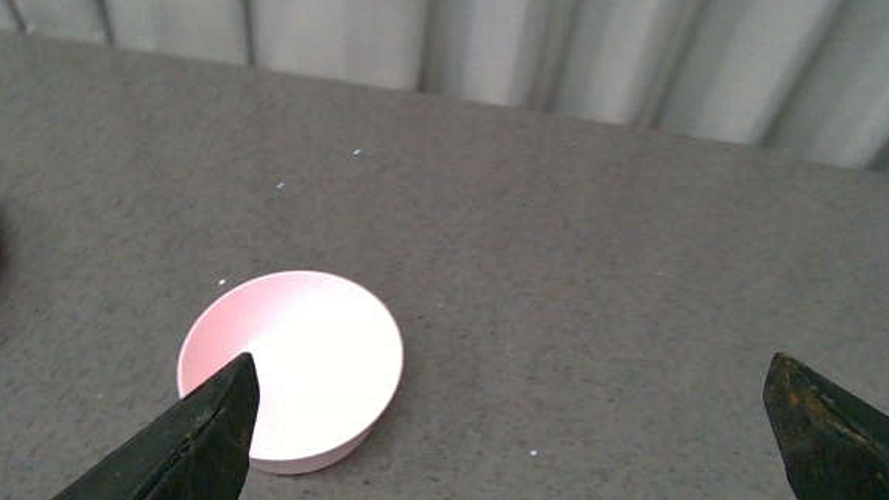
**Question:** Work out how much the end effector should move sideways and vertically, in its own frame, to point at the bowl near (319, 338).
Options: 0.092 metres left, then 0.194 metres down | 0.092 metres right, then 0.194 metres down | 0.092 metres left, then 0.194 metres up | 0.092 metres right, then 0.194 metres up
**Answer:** 0.092 metres left, then 0.194 metres down

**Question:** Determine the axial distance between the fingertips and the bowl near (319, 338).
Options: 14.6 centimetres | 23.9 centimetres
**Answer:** 23.9 centimetres

